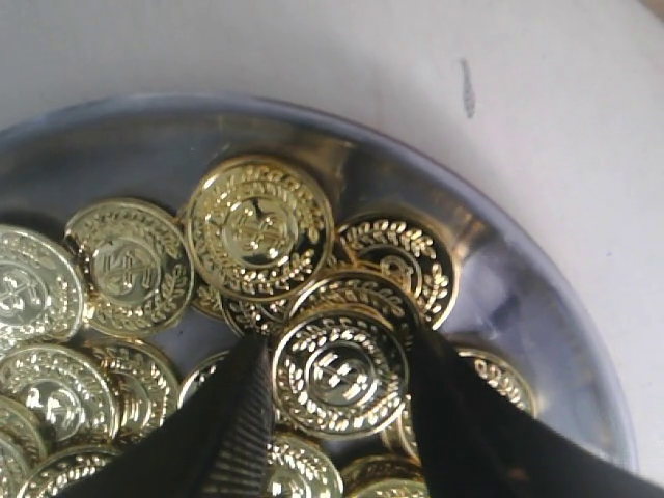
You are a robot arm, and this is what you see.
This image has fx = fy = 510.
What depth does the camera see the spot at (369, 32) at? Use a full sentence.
The estimated depth of the spot at (369, 32) from the camera is 122 millimeters.
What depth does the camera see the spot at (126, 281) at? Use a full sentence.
The estimated depth of the spot at (126, 281) from the camera is 123 millimeters.
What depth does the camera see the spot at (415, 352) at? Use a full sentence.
The estimated depth of the spot at (415, 352) from the camera is 108 millimeters.
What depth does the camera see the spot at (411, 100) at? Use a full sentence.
The estimated depth of the spot at (411, 100) from the camera is 124 millimeters.
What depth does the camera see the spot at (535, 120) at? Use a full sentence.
The estimated depth of the spot at (535, 120) from the camera is 125 millimeters.
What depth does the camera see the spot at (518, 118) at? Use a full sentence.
The estimated depth of the spot at (518, 118) from the camera is 124 millimeters.
